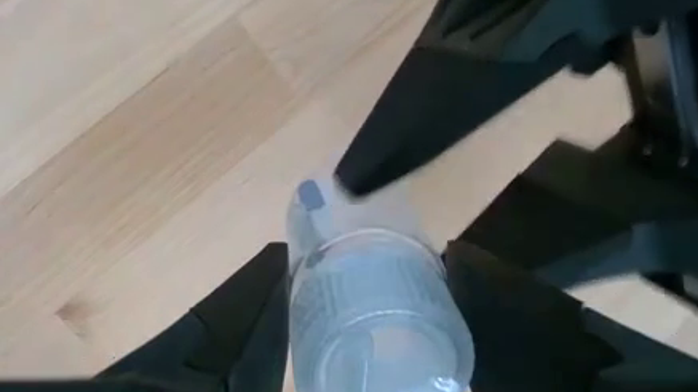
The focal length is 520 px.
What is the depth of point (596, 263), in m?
0.120
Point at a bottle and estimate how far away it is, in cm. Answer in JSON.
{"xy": [380, 338], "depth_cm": 8.3}
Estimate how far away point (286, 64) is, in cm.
21.5
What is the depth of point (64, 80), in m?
0.195
